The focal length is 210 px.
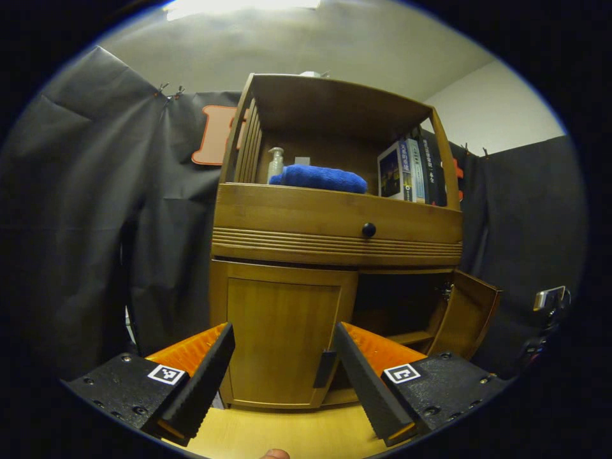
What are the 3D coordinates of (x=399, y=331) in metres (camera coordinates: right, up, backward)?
(0.282, -0.333, -0.485)

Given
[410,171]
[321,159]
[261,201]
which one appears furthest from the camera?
[321,159]

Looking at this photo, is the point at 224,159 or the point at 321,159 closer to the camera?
the point at 224,159

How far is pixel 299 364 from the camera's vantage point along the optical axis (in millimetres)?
357

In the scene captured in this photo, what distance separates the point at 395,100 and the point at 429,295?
0.649 metres

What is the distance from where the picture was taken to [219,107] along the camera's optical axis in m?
0.690

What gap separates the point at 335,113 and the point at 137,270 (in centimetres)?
92.5

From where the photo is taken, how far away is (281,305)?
35.0 centimetres

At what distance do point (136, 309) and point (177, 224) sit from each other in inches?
16.01

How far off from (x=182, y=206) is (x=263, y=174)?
0.338 meters

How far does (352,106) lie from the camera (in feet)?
1.756

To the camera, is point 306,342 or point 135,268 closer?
point 306,342

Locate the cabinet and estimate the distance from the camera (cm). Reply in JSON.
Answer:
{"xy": [336, 222], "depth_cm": 35.4}

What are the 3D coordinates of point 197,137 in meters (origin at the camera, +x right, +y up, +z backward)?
(-0.434, 0.437, -0.675)

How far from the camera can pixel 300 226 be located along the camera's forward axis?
347 millimetres

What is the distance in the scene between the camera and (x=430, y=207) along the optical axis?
1.227ft

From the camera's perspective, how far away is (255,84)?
44.6 centimetres

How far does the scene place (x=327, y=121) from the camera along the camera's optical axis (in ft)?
2.111
